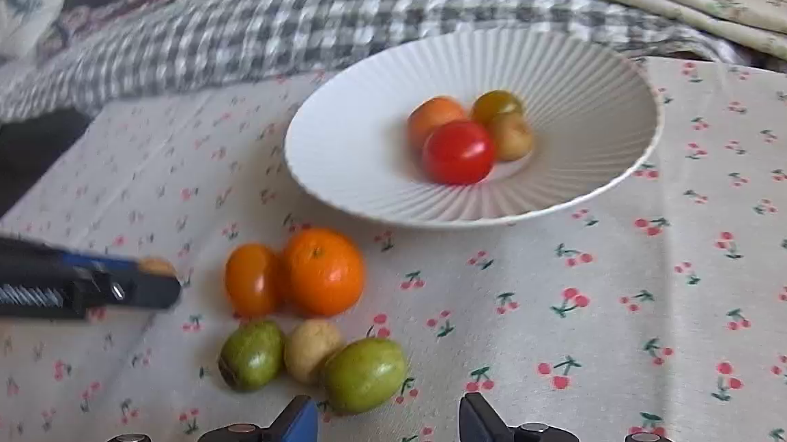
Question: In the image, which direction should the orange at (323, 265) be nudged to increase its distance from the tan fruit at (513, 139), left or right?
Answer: left

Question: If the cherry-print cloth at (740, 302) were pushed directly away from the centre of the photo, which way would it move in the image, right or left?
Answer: right

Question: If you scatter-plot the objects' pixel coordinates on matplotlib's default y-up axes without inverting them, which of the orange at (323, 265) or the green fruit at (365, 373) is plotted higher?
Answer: the green fruit

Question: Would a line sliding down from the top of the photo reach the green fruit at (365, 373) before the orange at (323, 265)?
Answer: no

